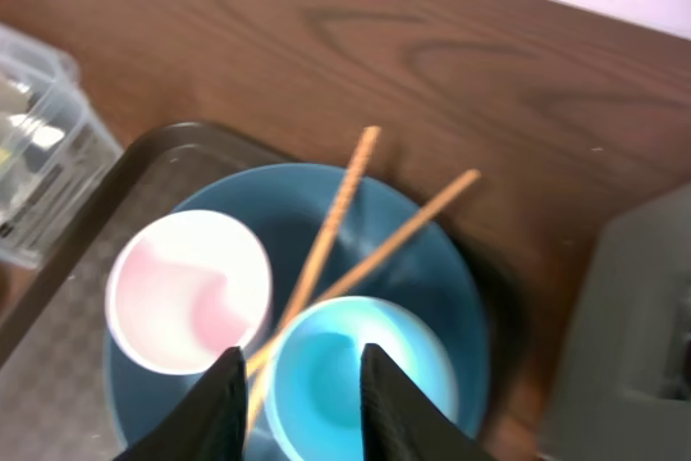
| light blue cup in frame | yep |
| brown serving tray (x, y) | [81, 243] |
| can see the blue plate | yep |
